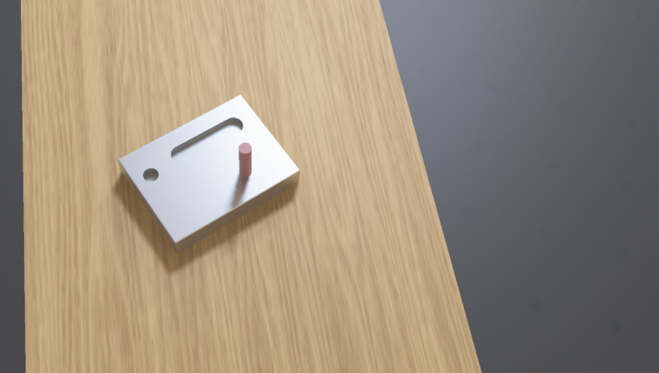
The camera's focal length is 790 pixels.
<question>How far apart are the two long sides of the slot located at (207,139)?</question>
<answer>0.5 inches</answer>
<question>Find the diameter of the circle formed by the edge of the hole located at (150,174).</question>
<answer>0.3 inches</answer>
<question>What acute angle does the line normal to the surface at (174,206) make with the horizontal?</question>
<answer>90°</answer>
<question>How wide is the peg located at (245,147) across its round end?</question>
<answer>0.3 inches</answer>
